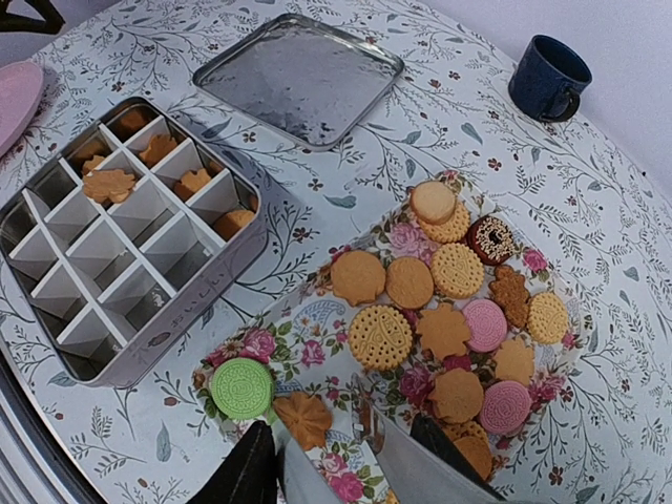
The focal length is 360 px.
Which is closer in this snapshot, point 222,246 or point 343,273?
point 222,246

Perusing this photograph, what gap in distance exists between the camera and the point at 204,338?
0.814 feet

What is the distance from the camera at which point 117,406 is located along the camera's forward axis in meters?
0.217

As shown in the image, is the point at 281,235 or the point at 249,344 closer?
the point at 249,344

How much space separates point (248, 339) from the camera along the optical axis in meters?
0.246

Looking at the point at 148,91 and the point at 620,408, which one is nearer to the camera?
the point at 620,408

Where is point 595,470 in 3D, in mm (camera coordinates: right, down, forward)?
(245, 209, 232)

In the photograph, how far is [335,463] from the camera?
22.1cm

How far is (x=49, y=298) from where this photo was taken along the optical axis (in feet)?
0.679

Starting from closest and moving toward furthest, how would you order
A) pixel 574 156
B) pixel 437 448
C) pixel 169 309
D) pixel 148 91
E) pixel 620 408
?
pixel 437 448
pixel 169 309
pixel 620 408
pixel 148 91
pixel 574 156

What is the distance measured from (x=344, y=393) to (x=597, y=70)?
534 millimetres

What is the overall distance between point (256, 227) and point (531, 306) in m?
0.234

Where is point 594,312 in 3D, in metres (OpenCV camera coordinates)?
(0.262, 0.064, 0.296)

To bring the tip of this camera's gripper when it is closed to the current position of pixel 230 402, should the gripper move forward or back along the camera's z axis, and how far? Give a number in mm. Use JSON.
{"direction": "forward", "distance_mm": 130}

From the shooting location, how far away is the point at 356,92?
1.181 ft

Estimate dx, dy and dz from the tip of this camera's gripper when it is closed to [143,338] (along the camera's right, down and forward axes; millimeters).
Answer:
(-123, 3, 104)

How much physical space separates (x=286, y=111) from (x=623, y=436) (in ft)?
1.574

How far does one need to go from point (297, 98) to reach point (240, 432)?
31.2 centimetres

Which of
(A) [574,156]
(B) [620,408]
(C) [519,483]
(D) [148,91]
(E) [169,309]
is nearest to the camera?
(E) [169,309]

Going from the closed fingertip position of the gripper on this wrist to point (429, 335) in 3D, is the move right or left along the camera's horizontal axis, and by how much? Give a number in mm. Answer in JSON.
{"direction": "right", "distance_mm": 66}

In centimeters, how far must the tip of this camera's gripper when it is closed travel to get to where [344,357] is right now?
16.1

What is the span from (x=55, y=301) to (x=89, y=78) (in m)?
0.302

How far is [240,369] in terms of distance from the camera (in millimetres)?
233

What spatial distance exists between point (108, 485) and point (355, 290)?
247 mm

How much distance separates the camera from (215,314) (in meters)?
0.256

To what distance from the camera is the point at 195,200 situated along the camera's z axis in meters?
0.236

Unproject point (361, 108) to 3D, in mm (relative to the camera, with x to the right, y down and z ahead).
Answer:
(25, -146, 351)
